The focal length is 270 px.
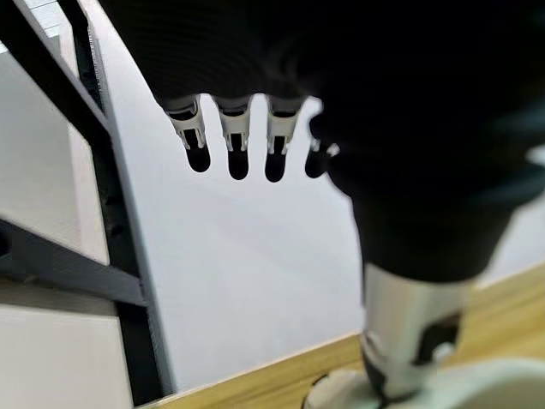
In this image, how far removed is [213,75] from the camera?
0.069 metres

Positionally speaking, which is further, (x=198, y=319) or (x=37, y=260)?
(x=198, y=319)

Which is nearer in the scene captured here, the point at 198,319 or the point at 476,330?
the point at 476,330

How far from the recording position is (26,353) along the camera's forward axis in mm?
140

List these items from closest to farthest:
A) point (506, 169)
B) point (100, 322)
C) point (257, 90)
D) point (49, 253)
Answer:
point (506, 169) < point (257, 90) < point (49, 253) < point (100, 322)

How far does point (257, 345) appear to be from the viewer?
0.182 meters

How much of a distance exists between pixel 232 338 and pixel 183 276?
0.206 feet

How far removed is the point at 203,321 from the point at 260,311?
0.142 feet

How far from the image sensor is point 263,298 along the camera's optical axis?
0.642 feet

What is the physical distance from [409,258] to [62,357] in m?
0.202

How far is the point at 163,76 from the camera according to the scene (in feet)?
0.227

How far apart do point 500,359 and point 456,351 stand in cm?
1.8

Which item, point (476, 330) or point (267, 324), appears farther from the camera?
point (267, 324)

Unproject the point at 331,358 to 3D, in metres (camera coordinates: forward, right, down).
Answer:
(0.130, 0.030, 0.078)

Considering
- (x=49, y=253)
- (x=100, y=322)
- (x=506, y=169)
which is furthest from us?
(x=100, y=322)

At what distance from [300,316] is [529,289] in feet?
0.435

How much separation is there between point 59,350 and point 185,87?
7.04 inches

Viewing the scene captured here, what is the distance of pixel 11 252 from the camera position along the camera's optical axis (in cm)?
8.9

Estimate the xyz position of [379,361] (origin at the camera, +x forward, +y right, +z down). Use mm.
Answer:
(66, 28, 41)

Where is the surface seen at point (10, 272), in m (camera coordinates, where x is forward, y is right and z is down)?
(0.088, -0.086, 0.022)

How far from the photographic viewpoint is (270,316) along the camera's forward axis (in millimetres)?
190

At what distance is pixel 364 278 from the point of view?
66 mm

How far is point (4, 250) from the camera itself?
0.087 m
